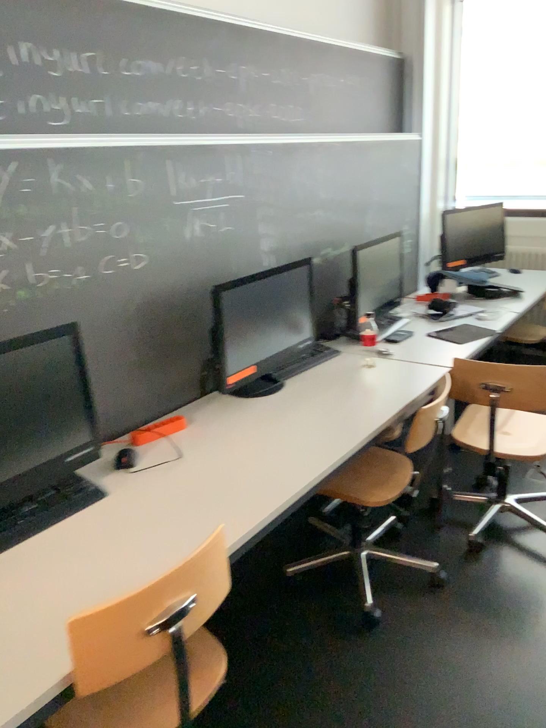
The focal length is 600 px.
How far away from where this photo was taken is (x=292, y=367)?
2.53 meters

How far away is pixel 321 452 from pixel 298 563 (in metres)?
0.79

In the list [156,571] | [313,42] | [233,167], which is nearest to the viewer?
[156,571]

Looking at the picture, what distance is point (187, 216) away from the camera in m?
2.14

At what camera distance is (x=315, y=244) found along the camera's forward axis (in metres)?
2.82

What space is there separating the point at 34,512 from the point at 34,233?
2.46 feet

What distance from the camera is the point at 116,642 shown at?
3.61 feet

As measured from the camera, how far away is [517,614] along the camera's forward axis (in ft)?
6.98

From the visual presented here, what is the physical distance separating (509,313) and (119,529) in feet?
8.18

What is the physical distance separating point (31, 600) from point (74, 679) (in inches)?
9.5

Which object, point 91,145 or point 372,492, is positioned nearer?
point 91,145

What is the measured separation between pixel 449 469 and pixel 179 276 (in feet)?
4.83

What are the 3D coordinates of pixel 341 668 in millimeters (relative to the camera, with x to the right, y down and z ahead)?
(223, 1001, 1938)

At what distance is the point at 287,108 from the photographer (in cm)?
270

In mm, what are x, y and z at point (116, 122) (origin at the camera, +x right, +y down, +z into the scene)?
(-507, -763, 1973)

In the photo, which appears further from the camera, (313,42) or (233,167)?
(313,42)

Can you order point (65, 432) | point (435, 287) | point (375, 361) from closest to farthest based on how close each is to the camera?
point (65, 432)
point (375, 361)
point (435, 287)

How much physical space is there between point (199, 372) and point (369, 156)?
1584 millimetres

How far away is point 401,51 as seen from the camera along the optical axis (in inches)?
138

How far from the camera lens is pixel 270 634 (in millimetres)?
2084

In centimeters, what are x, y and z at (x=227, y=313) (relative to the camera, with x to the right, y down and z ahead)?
(-15, -15, 208)

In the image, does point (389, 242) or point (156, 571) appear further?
point (389, 242)

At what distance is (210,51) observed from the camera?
227 cm
